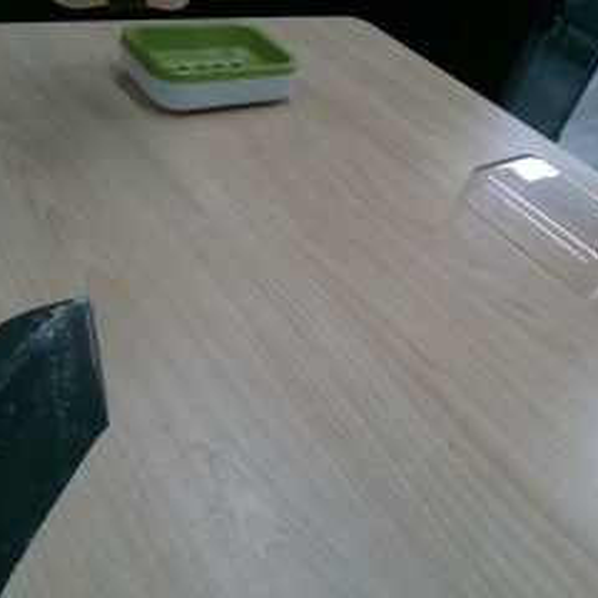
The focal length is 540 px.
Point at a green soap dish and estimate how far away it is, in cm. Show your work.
Position in the image: (215, 78)
Endpoints: (123, 67), (295, 67)
Apparent size = 295 − 123 = 172 px
Real size ≈ 13.8 cm
Depth = focal length × real size ÷ apparent size = 540 × 13.8 ÷ 172 = 43.3 cm
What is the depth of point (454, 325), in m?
0.330
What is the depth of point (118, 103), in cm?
42.4
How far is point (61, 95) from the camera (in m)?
0.414
